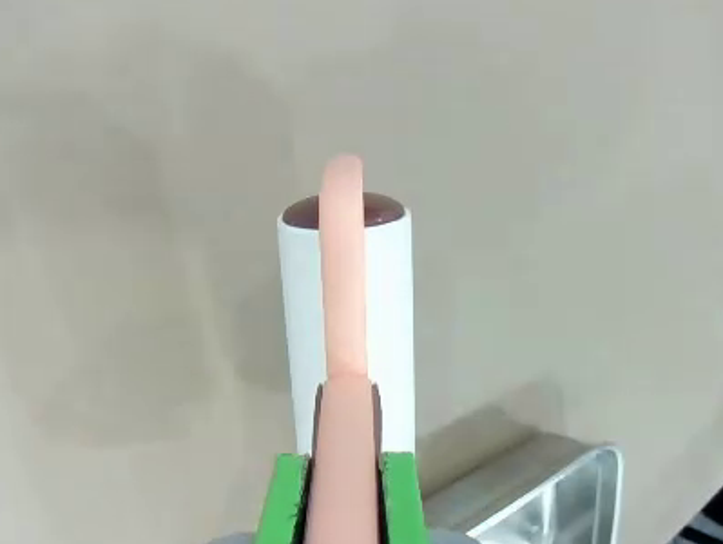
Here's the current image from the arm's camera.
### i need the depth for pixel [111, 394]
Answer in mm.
254 mm.

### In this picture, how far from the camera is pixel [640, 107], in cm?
45.5 cm.

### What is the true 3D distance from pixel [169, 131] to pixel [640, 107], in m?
0.355 m.

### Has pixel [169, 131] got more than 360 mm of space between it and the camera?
Nope.

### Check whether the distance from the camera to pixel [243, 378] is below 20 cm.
Nope.

